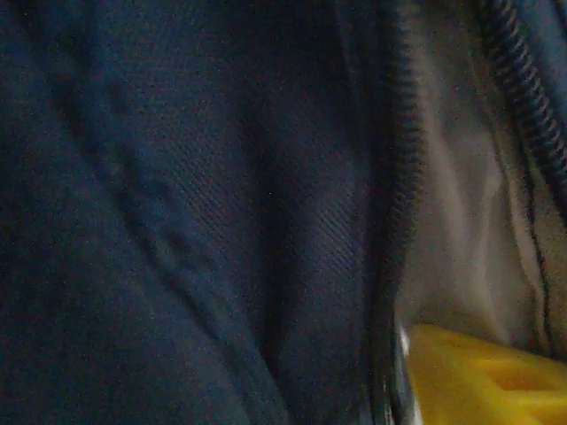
Q1. How much distance separates the camera from the spot at pixel (410, 350), in metres?
A1. 0.091 meters

Q2. What is the depth value of the spot at pixel (447, 382), in metres?
A2. 0.072 meters

Q3. What's the camera depth reading for the spot at pixel (503, 379), in metres?
A3. 0.071 meters

Q4. What's the distance to the spot at pixel (97, 347) from the camera position, in metres?
A4. 0.068 meters

